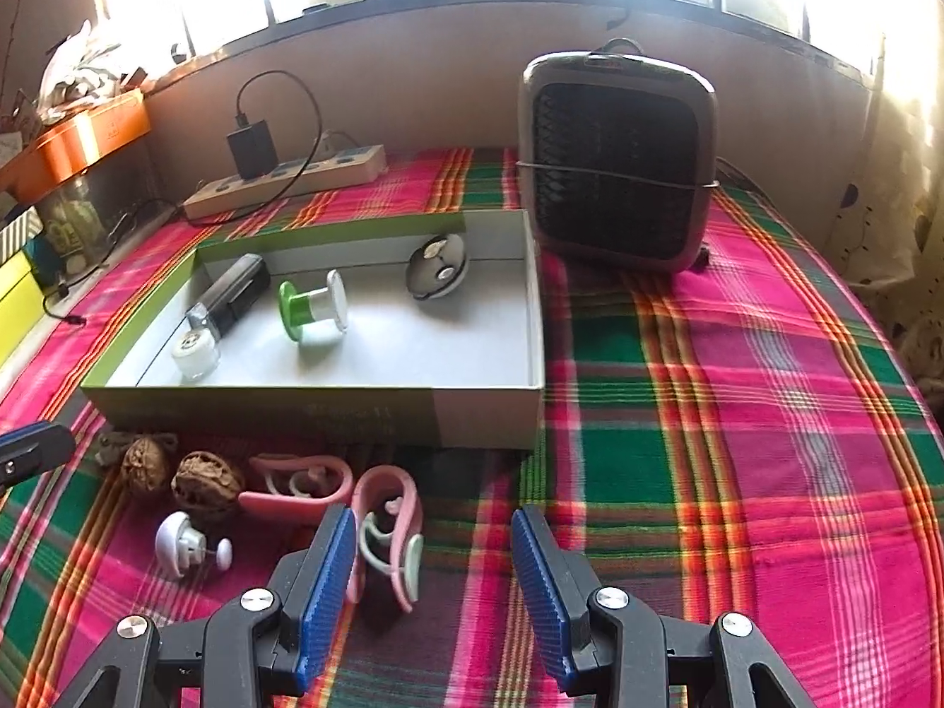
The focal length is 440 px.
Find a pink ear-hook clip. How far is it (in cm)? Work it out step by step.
Location: (320, 482)
Opposite edges: (294, 523), (295, 456)
Apparent size = sqrt((295 - 294)^2 + (523 - 456)^2) = 67 px
Physical size ≈ 2.5 cm
Distance from the camera = focal length * physical size / apparent size = 440 * 2.5 / 67 = 16.4 cm
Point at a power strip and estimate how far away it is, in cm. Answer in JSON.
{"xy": [355, 166], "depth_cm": 39.7}
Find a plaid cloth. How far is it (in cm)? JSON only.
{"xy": [740, 446], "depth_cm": 15.0}
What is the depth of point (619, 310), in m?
0.21
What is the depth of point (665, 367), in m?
0.19
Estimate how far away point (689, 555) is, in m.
0.13
